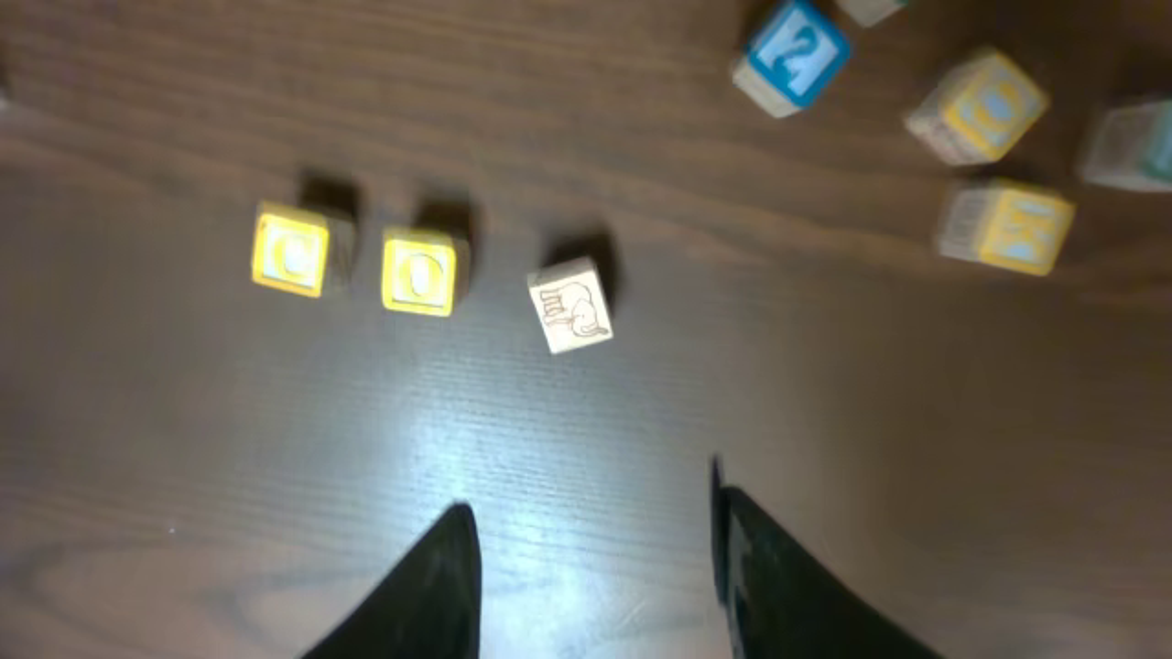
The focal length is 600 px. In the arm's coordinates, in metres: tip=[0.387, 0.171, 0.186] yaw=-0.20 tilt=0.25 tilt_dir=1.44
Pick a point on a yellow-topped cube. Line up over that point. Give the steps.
Yellow-topped cube: at (290, 248)
Spot straight below the gripper: (588, 342)
Error right in the image ≈ -0.125 m
Error up in the image ≈ 0.039 m
Image right, in the arm's axes = (cos(yaw), sin(yaw)) = (cos(-0.20), sin(-0.20)) = (0.980, -0.199)
Image up, in the arm's axes = (-sin(yaw), cos(yaw)) = (0.199, 0.980)
Move = error right · image right + error up · image up = -0.125 · (0.980, -0.199) + 0.039 · (0.199, 0.980) = (-0.115, 0.063) m
Target = tip + move = (0.387, 0.171) + (-0.115, 0.063) = (0.272, 0.234) m
Distance to move = √((-0.115)² + 0.063²) = 0.131 m
Lined up before moving (within 0.02 m)? 0.131 ≥ 0.02, so no
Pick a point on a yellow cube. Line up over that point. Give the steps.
Yellow cube: at (422, 259)
Spot straight below the gripper: (588, 342)
Error right in the image ≈ -0.069 m
Error up in the image ≈ 0.035 m
Image right, in the arm's axes = (cos(yaw), sin(yaw)) = (cos(-0.20), sin(-0.20)) = (0.980, -0.199)
Image up, in the arm's axes = (-sin(yaw), cos(yaw)) = (0.199, 0.980)
Move = error right · image right + error up · image up = -0.069 · (0.980, -0.199) + 0.035 · (0.199, 0.980) = (-0.061, 0.048) m
Target = tip + move = (0.387, 0.171) + (-0.061, 0.048) = (0.326, 0.219) m
Distance to move = √((-0.061)² + 0.048²) = 0.078 m
Lined up before moving (within 0.02 m)? 0.078 ≥ 0.02, so no
